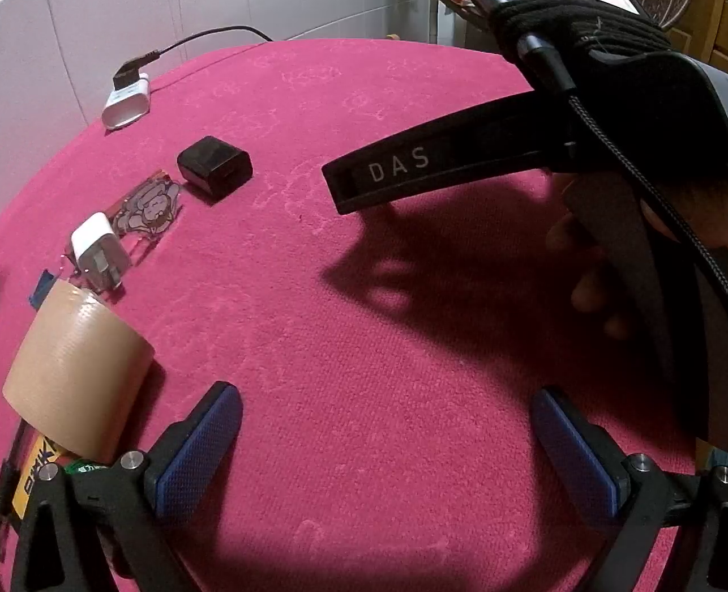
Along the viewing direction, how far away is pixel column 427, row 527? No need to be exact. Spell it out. Nine centimetres.
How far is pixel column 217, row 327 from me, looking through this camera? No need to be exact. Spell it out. Thirteen centimetres.
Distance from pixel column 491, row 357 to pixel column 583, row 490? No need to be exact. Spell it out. Six centimetres.
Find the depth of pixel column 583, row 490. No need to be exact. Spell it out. Seven centimetres.
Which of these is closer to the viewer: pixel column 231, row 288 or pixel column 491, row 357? Pixel column 491, row 357.
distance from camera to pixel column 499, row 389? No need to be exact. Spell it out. Eleven centimetres.
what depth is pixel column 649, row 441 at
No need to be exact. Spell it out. Nine centimetres.
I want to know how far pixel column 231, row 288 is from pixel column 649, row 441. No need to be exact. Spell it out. Eighteen centimetres.
